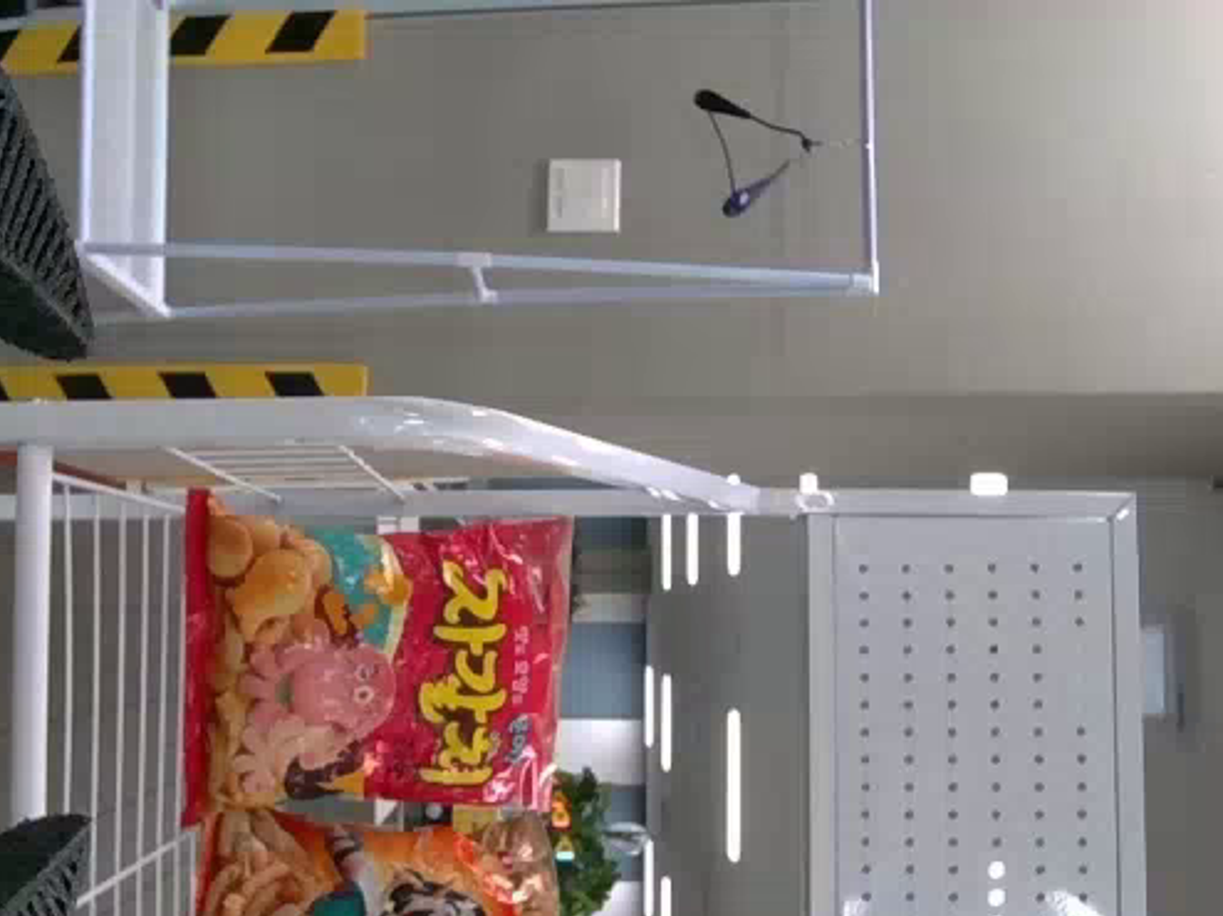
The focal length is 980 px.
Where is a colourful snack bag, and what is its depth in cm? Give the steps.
Position in the image: (365, 667)
Edges: (190, 658), (559, 662)
Span in the image = √((559 − 190)² + (662 − 658)²) = 369 px
True span ≈ 20.6 cm
Distance = focal length × true span / span in the image = 980 × 20.6 / 369 = 54.7 cm
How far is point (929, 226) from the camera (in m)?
1.571
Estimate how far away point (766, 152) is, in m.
1.592
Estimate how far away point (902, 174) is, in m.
1.578
